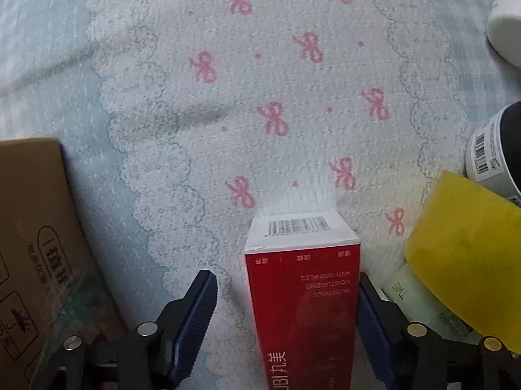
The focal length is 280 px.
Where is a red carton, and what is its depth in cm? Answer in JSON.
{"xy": [301, 259], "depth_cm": 8.9}
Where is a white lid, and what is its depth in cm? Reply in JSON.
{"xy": [318, 229], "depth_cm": 10.2}
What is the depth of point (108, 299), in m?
0.13
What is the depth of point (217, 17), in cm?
10.1
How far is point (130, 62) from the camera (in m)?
0.10
